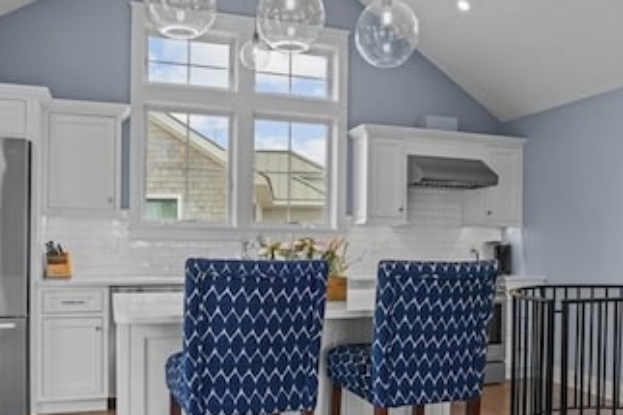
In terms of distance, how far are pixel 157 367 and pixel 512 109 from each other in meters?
4.77

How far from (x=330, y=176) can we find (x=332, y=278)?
2869 millimetres

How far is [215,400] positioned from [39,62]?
3813 mm

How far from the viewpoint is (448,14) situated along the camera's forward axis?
5.55 m

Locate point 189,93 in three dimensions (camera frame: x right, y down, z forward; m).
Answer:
(-1.03, -0.95, 5.45)

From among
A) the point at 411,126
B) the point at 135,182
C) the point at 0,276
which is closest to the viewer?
the point at 0,276

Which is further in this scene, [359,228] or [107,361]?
[359,228]

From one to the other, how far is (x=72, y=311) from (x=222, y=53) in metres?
2.59

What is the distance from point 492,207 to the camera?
6210mm

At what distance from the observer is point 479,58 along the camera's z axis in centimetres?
585

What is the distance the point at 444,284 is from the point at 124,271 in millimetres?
3414

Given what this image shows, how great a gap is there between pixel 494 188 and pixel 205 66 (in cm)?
295

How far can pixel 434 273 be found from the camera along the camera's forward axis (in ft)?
7.88

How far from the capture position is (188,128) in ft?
18.0

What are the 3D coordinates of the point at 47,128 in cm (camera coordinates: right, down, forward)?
(-196, -58, 476)

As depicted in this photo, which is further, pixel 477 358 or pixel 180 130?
pixel 180 130

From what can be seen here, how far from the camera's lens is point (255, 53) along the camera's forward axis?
331 centimetres

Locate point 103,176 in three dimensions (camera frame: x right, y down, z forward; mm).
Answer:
(-1597, -228, 4887)

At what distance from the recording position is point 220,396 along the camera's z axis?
2.21 metres

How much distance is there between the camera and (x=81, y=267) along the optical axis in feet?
16.5

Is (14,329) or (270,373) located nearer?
(270,373)

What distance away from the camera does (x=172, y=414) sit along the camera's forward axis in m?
2.56

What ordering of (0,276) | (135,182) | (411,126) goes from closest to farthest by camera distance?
(0,276)
(135,182)
(411,126)
